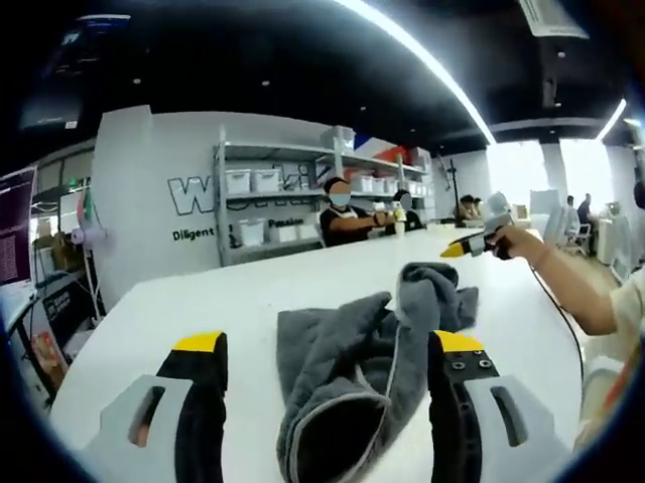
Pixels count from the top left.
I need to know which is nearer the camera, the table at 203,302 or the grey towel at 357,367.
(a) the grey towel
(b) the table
(a) the grey towel
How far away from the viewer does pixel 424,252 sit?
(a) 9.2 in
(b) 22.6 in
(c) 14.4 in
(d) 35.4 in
(d) 35.4 in
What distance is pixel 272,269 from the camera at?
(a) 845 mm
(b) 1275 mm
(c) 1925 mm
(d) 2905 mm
(a) 845 mm
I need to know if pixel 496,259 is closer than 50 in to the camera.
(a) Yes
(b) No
(a) Yes
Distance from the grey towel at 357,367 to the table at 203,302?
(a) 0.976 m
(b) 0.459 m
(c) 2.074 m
(b) 0.459 m
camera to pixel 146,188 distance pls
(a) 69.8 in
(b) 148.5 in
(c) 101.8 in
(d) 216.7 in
(a) 69.8 in
